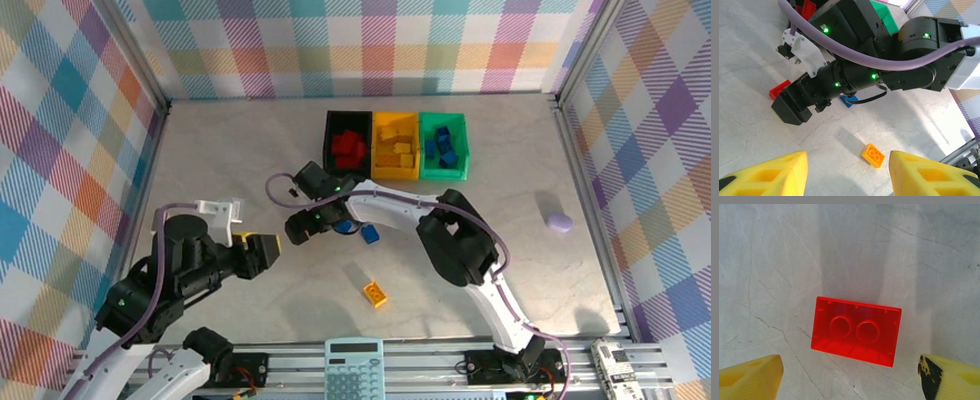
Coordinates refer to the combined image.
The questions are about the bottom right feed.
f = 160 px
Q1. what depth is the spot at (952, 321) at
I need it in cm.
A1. approximately 9.7 cm

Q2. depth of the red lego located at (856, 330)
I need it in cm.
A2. approximately 8.9 cm

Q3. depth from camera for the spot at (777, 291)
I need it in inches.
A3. approximately 5.0 in

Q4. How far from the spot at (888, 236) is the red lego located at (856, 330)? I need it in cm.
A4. approximately 6.5 cm

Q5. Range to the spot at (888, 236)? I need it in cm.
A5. approximately 10.5 cm

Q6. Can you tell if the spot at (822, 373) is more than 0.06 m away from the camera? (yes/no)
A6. yes

